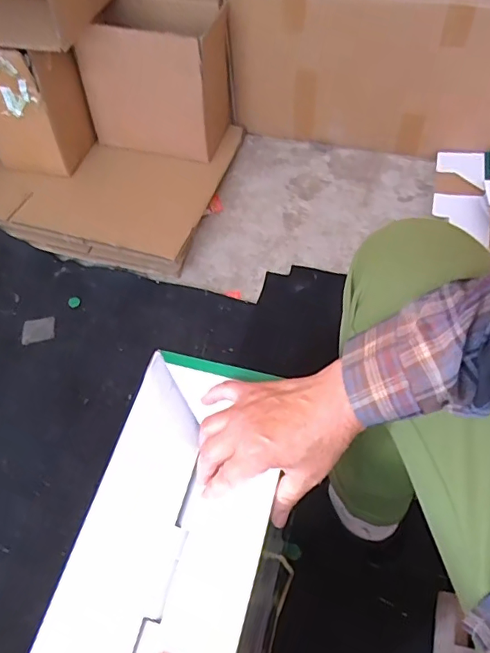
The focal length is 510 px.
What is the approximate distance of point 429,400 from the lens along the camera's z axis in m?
0.358

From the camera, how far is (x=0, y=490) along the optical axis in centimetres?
76.8

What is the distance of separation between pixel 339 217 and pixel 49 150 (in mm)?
593

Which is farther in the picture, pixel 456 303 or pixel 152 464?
pixel 152 464

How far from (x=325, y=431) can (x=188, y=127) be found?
0.821 meters

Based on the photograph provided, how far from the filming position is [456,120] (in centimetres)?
101.2

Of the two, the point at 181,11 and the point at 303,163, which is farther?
the point at 303,163

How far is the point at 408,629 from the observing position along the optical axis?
644 mm

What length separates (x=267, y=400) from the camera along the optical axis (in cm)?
40.2

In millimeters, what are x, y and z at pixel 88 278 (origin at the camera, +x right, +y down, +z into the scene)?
(-302, -93, 980)

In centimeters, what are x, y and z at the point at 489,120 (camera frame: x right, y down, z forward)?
(47.0, -39.6, 99.7)

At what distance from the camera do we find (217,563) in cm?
41.7

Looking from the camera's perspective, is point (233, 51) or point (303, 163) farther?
point (303, 163)

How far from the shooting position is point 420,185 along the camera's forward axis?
1.067 meters

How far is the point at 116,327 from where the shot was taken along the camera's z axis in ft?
3.002

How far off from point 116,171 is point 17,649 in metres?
0.845

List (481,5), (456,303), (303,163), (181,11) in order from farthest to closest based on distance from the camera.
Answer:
1. (303,163)
2. (181,11)
3. (481,5)
4. (456,303)

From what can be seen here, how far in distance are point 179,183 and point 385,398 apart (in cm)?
80.5

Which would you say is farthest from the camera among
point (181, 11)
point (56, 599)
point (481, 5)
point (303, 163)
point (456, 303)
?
point (303, 163)

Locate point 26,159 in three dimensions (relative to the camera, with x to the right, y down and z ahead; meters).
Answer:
(-0.447, -0.341, 1.030)

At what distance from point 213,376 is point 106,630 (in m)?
0.218

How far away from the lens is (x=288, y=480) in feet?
1.326

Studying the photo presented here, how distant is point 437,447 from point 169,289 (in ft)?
2.098
